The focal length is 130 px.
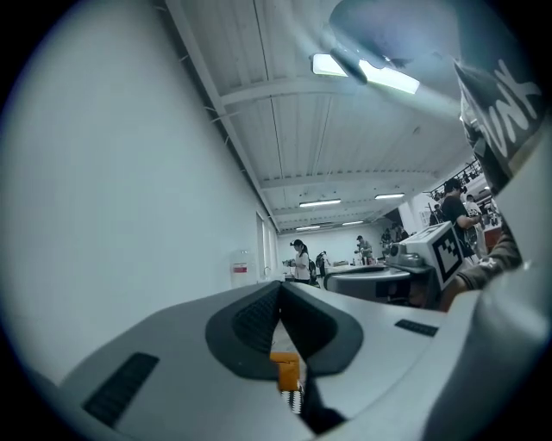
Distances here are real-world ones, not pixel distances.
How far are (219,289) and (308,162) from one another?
2.441m

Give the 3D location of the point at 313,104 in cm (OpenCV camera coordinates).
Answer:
(43.8, -142.6, 125.7)

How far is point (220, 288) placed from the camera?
110.5 cm

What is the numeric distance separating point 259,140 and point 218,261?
171.7 cm

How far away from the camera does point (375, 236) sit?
458.0 centimetres

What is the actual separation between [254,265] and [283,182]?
75.94 inches

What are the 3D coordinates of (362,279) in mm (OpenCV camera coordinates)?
(106, 74, 138)

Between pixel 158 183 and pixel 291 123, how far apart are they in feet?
5.561

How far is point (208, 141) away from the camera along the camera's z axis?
113.5 cm

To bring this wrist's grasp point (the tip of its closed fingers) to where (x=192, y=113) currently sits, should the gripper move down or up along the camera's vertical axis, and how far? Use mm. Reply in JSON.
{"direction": "up", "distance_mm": 1005}

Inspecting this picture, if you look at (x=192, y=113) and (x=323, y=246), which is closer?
(x=192, y=113)

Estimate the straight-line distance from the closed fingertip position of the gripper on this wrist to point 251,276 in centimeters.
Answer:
135.8

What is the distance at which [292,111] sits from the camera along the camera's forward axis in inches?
53.16

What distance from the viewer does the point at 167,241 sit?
63.2 cm

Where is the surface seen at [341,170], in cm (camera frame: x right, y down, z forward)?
(140.3, -109.7, 262.1)

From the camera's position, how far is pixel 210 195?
1.177 metres

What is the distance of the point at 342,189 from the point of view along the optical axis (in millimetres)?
3358

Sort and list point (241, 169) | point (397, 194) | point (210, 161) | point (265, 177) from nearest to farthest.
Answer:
1. point (210, 161)
2. point (241, 169)
3. point (265, 177)
4. point (397, 194)

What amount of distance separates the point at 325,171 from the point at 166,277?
2985 millimetres

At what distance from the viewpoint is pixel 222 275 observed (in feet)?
3.877

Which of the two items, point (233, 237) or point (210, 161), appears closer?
point (210, 161)

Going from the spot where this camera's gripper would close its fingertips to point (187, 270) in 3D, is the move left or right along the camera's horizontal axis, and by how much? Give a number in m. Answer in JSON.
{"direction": "left", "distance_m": 0.620}

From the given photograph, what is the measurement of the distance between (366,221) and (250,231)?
4811 millimetres

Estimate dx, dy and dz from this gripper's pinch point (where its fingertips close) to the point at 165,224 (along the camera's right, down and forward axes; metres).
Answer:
(-0.674, -0.029, 0.520)

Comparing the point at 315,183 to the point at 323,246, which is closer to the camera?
the point at 315,183

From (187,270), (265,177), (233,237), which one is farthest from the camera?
(265,177)

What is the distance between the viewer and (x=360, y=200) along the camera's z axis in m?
4.156
